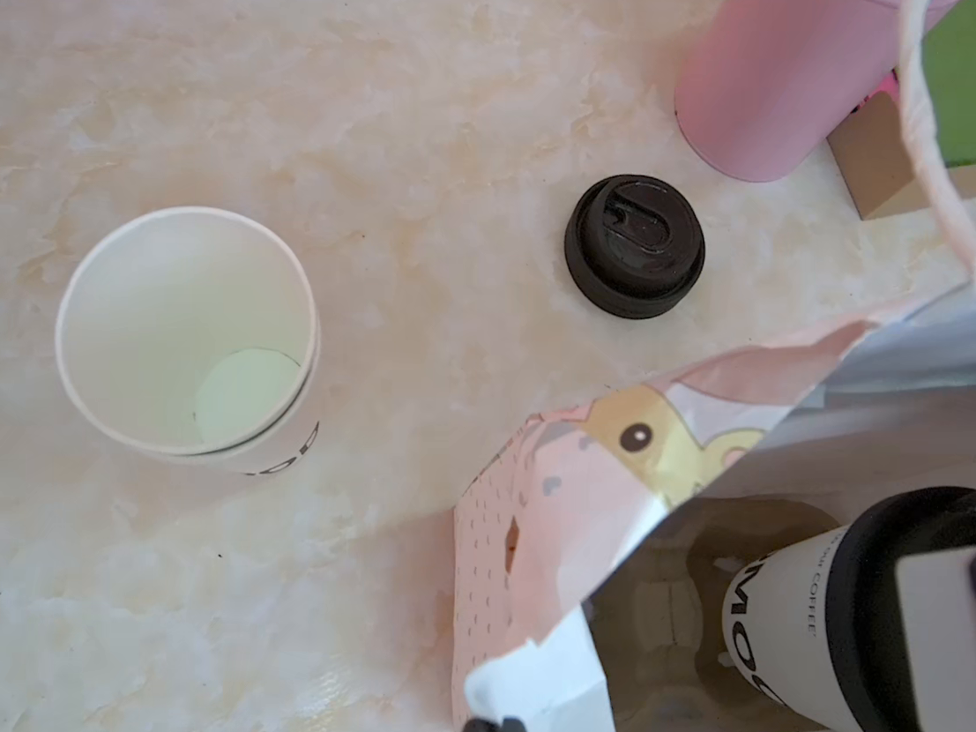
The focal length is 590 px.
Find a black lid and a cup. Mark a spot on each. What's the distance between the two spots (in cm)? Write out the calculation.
Black lid: at (631, 236), depth ≈ 36.6 cm
Cup: at (184, 339), depth ≈ 27.8 cm
Offset in the image plane ≈ 24.0 cm
Depth offset = 36.6 - 27.8 = 8.8 cm
Distance = √(offset in the image plane² + depth offset²) = √(24.0² + 8.8²) = 25.6 cm
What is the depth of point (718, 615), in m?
0.296
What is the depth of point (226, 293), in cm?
26.8
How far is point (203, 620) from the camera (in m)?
0.303
